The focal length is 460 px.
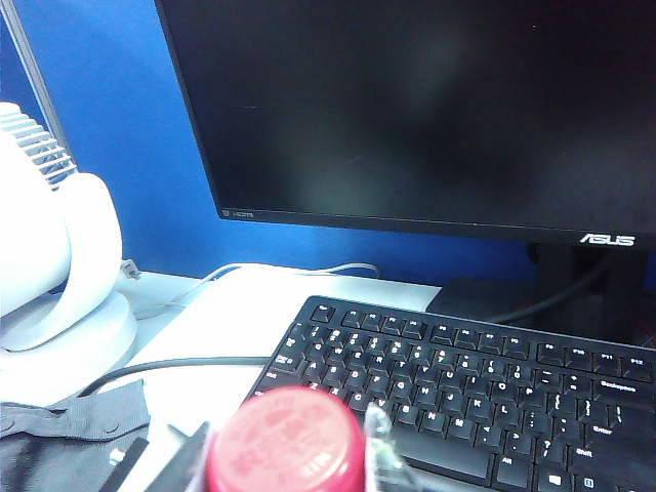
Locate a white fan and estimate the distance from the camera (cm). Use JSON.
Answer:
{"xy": [52, 257], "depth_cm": 45.5}

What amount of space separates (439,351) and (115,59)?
51.4 cm

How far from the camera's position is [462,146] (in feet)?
1.01

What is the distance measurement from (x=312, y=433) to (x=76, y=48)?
0.66 meters

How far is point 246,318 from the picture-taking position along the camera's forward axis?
51.5 centimetres

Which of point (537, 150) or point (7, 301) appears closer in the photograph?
point (537, 150)

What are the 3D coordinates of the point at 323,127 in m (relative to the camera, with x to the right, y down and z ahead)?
(-0.008, -0.086, 0.342)

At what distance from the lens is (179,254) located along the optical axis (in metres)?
0.71

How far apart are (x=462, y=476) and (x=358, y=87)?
0.27 metres

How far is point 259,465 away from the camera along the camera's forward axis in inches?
3.48

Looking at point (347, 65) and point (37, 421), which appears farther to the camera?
point (37, 421)

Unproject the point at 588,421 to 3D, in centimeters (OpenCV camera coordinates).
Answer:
(17.2, 12.0, 31.6)

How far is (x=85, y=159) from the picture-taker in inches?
27.20

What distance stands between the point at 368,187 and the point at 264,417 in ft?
0.88

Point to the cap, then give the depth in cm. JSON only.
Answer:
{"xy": [285, 439], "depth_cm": 9.4}

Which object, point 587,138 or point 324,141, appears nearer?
point 587,138

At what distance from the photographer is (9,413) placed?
0.37 m

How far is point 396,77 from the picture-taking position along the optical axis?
11.90 inches

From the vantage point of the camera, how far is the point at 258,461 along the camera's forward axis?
89 mm
